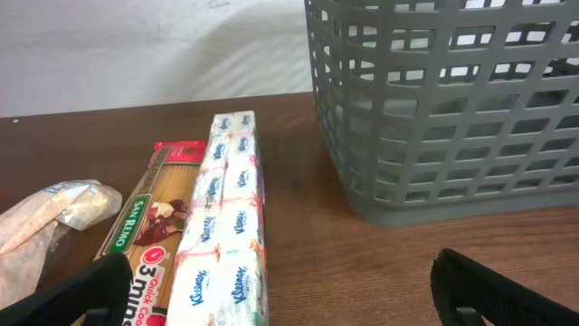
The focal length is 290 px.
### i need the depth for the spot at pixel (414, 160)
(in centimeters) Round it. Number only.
24

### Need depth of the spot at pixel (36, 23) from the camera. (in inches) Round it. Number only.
19

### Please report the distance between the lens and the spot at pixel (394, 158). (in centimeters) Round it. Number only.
25

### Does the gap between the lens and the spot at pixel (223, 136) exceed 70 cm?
No

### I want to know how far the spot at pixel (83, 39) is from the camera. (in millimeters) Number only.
499

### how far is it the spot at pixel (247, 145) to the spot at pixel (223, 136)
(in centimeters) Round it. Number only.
4

